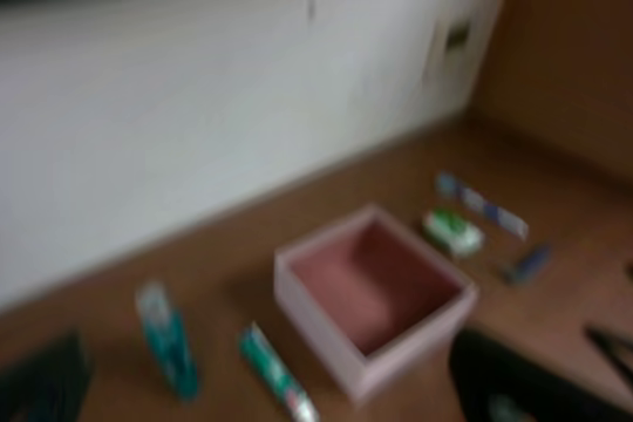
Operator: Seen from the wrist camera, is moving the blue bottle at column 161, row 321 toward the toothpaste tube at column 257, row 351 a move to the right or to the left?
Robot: right
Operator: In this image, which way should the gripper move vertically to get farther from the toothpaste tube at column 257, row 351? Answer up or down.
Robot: up
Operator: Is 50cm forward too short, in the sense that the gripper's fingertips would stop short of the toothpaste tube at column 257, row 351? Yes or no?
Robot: no
